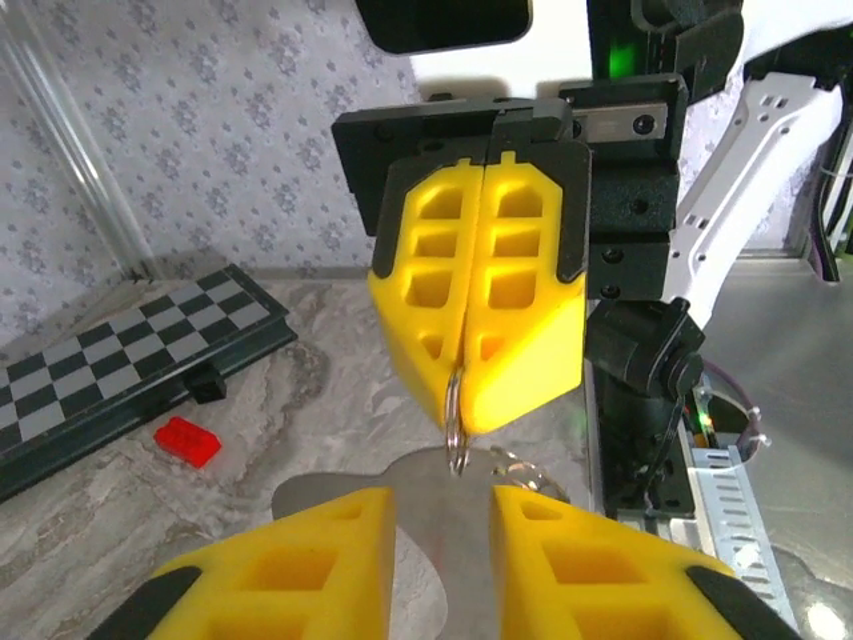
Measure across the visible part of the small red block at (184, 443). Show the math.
True size ≈ 3.3 cm
Edge pixels: (178, 456), (195, 426)
Size in the image = √((195 - 178)² + (456 - 426)²) = 34 px
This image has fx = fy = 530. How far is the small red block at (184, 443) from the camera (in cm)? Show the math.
Distance from the camera = focal length · true size / size in the image = 530 · 3.3 / 34 = 51.4 cm
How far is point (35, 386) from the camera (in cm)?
58.6
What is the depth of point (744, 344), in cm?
56.1
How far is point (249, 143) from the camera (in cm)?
73.9
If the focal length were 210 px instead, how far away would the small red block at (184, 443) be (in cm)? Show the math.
Distance from the camera = focal length · true size / size in the image = 210 · 3.3 / 34 = 20.4 cm
